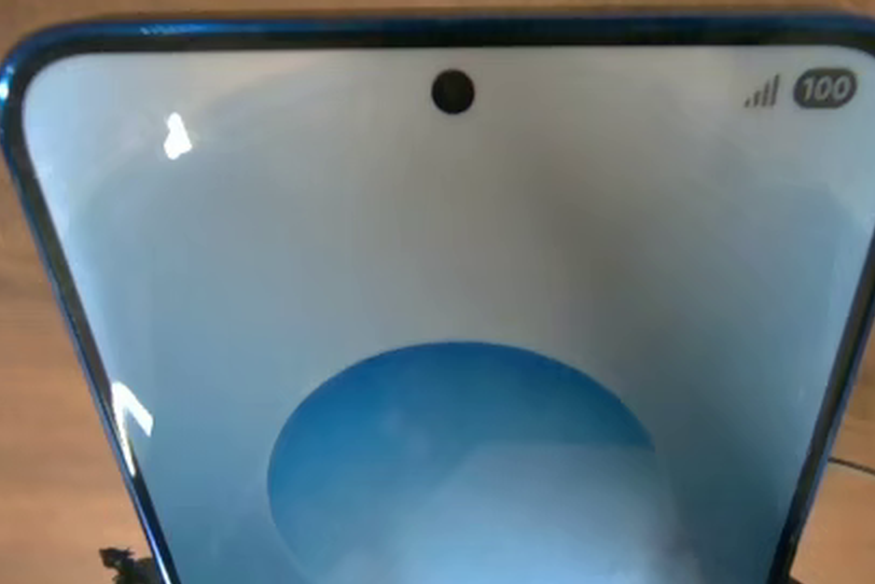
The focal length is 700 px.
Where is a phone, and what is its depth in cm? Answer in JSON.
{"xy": [466, 255], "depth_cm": 6.3}
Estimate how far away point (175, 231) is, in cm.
6.2
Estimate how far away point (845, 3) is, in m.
0.23
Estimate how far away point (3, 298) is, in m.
0.17
